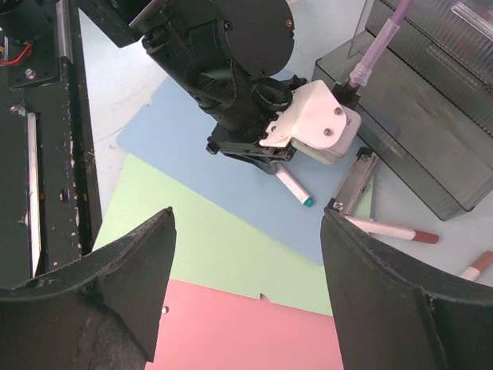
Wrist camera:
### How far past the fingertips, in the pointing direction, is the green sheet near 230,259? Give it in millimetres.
About 93 millimetres along the axis.

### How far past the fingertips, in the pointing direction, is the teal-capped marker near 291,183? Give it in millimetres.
About 171 millimetres along the axis.

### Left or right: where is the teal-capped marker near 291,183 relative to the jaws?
My answer: right.

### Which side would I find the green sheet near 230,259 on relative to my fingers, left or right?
Easy: left.

